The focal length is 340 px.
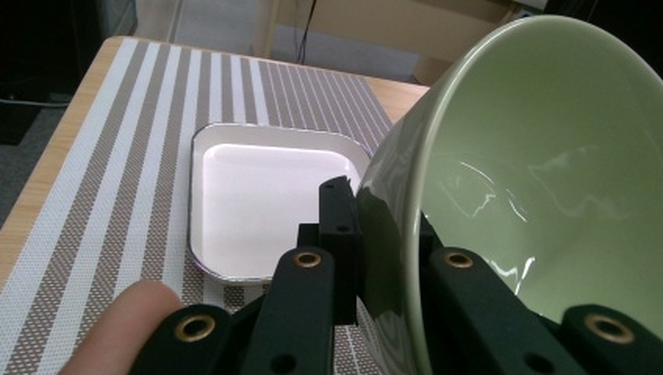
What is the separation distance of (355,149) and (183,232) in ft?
0.541

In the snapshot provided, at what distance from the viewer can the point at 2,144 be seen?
100.4 cm

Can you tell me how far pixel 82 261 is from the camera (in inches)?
7.38

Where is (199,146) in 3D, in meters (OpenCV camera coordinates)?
(-0.103, -0.033, 0.265)

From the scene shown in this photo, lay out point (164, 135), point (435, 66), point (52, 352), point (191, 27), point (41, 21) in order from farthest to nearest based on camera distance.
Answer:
point (435, 66) > point (191, 27) > point (41, 21) > point (164, 135) > point (52, 352)

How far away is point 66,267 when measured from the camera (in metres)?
0.182

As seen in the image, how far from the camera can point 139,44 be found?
0.376 meters

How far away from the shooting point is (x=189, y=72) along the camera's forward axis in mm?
363

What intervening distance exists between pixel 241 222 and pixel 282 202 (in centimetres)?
3.8

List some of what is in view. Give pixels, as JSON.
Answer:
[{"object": "held bowl", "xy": [538, 178]}]

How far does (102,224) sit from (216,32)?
2.110 m

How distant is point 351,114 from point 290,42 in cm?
148.0

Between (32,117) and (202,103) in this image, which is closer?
(202,103)

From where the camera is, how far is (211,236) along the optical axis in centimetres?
22.1

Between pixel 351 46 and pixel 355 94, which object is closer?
pixel 355 94

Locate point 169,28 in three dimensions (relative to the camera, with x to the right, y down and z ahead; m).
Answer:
(-0.899, -0.883, 1.870)

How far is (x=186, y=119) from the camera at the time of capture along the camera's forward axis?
303mm

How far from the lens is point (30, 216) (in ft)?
0.649
